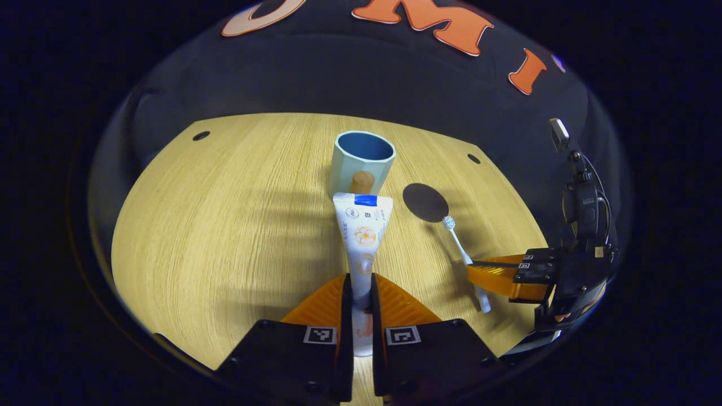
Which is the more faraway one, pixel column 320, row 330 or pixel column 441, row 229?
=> pixel column 441, row 229
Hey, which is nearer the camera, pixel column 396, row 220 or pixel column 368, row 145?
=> pixel column 368, row 145
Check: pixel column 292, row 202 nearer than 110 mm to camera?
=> No.
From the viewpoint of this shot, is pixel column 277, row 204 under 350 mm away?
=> Yes.
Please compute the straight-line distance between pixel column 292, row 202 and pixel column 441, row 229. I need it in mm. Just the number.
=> 252
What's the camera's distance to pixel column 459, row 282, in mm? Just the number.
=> 225
